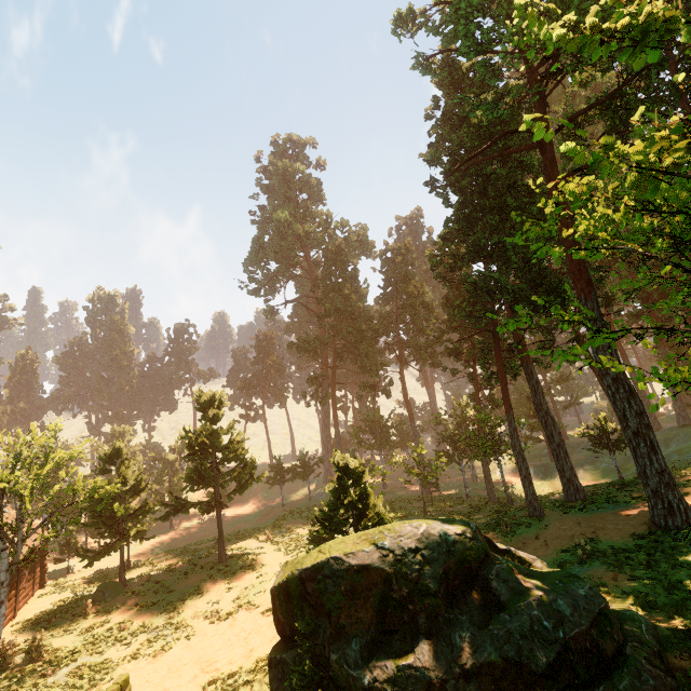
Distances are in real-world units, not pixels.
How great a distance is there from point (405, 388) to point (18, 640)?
3364cm

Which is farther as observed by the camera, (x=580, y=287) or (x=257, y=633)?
(x=580, y=287)

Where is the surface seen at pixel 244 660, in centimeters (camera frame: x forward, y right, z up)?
(1299, -380, -1184)

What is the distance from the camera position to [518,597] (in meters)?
6.82

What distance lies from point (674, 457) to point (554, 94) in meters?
52.3

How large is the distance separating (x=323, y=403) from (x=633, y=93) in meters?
37.2

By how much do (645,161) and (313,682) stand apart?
385 inches

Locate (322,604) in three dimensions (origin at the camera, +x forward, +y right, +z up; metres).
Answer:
(7.25, -0.49, -5.43)

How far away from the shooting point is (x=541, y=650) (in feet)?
20.0

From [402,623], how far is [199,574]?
1992 centimetres

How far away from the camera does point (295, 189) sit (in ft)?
168

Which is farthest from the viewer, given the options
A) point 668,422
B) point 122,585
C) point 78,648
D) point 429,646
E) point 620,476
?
point 668,422

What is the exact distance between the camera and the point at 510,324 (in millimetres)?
5957

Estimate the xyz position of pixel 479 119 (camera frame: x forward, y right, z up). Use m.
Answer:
(23.20, 9.03, 15.19)

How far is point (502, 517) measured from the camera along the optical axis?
21328 millimetres

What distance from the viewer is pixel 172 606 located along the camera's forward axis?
59.8ft

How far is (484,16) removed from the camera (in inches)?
671

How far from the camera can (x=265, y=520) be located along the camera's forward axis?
35812mm

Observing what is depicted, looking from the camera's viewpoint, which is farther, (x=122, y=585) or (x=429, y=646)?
(x=122, y=585)

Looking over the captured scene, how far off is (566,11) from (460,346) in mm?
23654

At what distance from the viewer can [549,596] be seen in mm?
6980

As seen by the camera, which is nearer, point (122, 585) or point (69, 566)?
point (122, 585)

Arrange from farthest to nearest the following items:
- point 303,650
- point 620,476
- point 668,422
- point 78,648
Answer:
1. point 668,422
2. point 620,476
3. point 78,648
4. point 303,650
